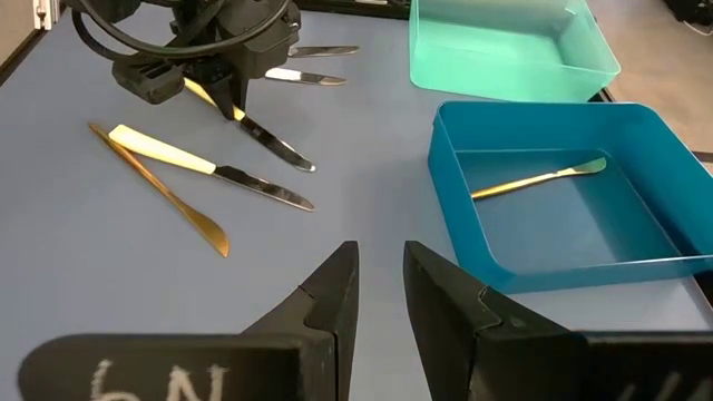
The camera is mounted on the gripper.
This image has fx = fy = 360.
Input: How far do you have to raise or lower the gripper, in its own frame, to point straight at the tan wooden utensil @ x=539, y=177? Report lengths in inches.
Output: down by 2.5 inches
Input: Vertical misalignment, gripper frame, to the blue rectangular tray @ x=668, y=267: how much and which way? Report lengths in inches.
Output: down by 4.2 inches
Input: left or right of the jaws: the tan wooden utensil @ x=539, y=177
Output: right
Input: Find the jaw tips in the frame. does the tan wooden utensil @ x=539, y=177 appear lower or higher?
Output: higher
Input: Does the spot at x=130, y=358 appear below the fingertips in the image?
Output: yes
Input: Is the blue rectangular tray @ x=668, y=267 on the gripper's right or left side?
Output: right
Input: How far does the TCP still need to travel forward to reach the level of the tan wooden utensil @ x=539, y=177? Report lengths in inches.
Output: approx. 11.3 inches
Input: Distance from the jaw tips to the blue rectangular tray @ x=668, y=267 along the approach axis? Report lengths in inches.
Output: approx. 6.7 inches
